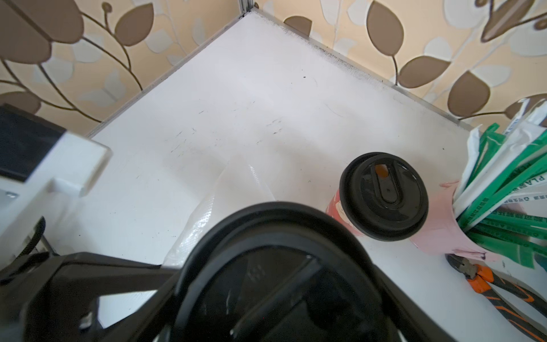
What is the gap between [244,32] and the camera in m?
0.552

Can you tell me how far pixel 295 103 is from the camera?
45.6 cm

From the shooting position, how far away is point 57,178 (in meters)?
0.097

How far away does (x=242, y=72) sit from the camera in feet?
1.624

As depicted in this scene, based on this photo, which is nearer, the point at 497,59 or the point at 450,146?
the point at 497,59

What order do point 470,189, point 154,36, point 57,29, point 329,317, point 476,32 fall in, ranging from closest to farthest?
point 329,317, point 470,189, point 476,32, point 57,29, point 154,36

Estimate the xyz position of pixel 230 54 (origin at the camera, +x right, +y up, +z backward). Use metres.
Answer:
(-0.127, 0.289, -0.520)

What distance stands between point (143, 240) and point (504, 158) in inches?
19.93

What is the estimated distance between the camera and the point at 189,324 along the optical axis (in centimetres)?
6.3

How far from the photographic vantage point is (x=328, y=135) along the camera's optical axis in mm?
424

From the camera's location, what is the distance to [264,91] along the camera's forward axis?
0.470 metres

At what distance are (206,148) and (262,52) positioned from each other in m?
0.298

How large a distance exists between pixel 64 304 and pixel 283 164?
0.333 metres

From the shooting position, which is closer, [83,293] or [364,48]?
[83,293]

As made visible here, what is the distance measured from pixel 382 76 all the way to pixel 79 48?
68.7 centimetres

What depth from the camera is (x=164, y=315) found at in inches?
2.50

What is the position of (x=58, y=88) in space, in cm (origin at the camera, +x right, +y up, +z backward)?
(-46.6, 15.7, -40.5)

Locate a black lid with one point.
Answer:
[275, 281]
